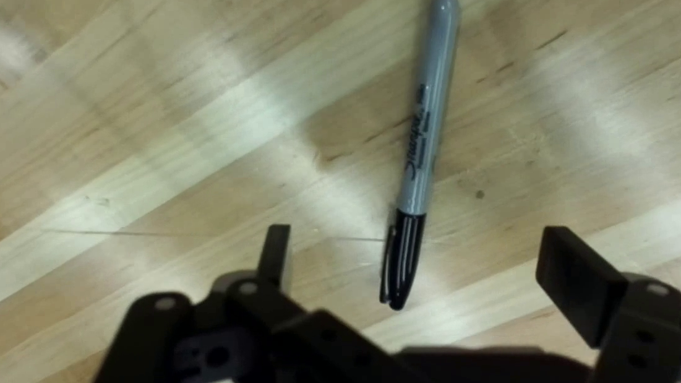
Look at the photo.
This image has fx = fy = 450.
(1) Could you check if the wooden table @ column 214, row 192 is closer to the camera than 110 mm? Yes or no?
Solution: No
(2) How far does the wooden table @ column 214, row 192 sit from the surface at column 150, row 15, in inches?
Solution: About 3.0 in apart.
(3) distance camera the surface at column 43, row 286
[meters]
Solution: 0.228 m or so.
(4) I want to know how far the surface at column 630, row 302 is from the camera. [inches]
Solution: 4.3 in or so.
